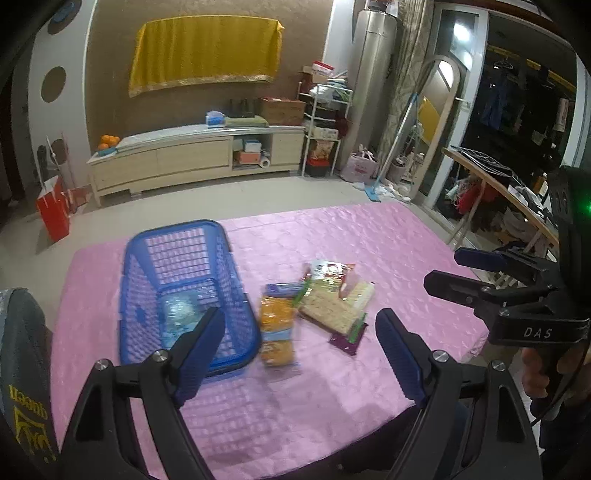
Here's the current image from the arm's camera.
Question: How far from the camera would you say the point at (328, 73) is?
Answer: 143.9cm

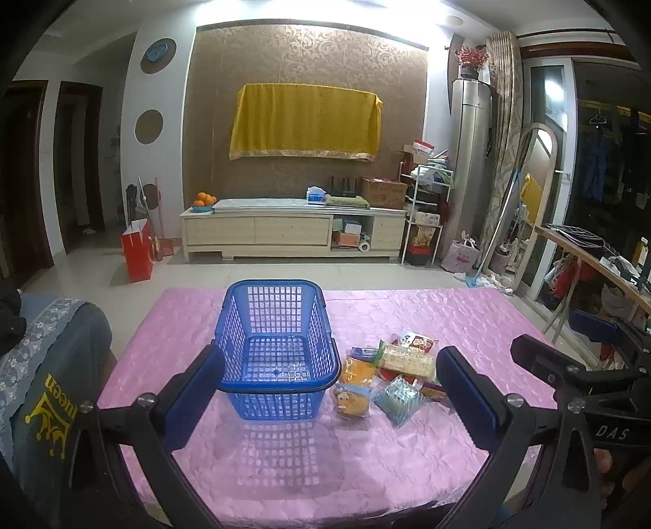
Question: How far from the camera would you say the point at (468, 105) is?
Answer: 142.0cm

